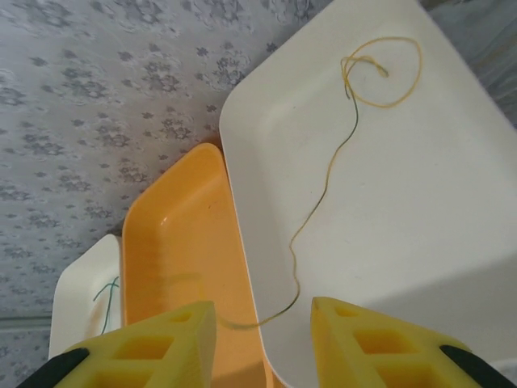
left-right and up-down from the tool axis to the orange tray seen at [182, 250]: left by 12.7 cm; down by 23.3 cm
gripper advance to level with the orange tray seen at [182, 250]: 36.3 cm
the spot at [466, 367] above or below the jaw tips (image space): below
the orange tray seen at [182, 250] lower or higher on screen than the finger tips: higher
